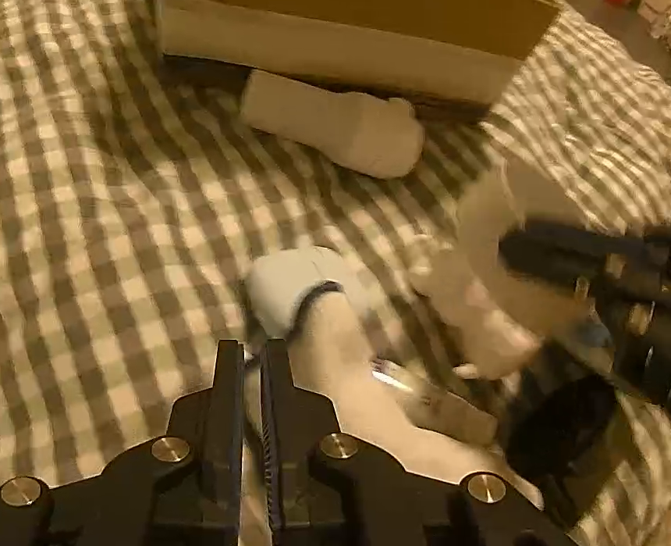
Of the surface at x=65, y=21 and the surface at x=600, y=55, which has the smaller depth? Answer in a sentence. That's the surface at x=65, y=21.
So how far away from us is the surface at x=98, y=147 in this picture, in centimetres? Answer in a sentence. The camera is 20.5 cm from the surface at x=98, y=147.
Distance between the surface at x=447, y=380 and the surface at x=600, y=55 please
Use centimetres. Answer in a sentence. I get 35.4 cm.
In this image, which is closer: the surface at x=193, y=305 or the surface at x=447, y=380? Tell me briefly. Going with the surface at x=193, y=305.
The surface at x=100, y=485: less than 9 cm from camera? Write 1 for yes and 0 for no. 1
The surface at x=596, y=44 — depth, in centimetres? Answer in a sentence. That's 38.2 cm.
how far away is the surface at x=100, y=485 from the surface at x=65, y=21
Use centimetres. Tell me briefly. Straight line: 28.9 cm.
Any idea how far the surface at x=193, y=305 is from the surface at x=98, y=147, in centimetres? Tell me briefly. Approximately 9.7 cm.
